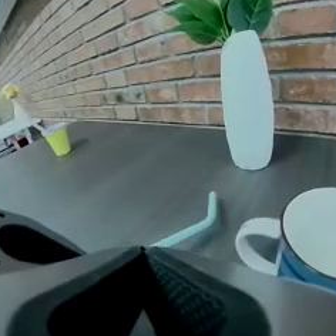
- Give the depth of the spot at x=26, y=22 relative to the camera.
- It's roughly 826 mm from the lens.
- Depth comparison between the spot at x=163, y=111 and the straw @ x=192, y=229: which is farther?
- I think the spot at x=163, y=111.
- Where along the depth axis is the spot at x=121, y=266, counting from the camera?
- 92 mm or so.
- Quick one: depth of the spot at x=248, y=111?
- Depth: 293 mm.
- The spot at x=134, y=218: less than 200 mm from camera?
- No.
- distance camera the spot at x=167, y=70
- The spot at x=167, y=70 sits about 511 mm away.
